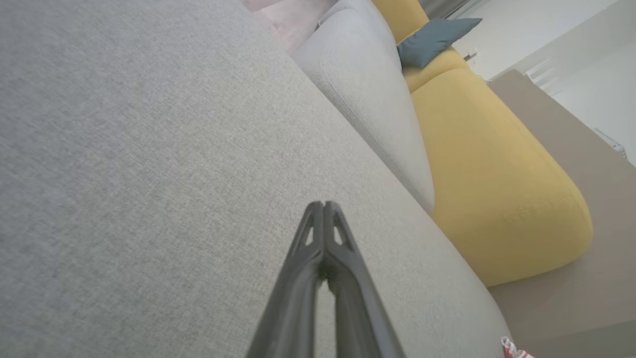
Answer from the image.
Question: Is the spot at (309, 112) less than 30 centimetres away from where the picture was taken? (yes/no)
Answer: no

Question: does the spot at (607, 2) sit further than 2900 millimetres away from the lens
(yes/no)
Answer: no

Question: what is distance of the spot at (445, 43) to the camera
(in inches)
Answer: About 65.9 inches from the camera.

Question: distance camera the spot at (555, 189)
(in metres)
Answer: It's 0.674 metres away.

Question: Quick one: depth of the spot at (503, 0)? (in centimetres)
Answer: Its depth is about 241.4 centimetres.

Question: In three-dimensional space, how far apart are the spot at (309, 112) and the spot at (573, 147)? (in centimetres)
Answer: Just about 120.5 centimetres.

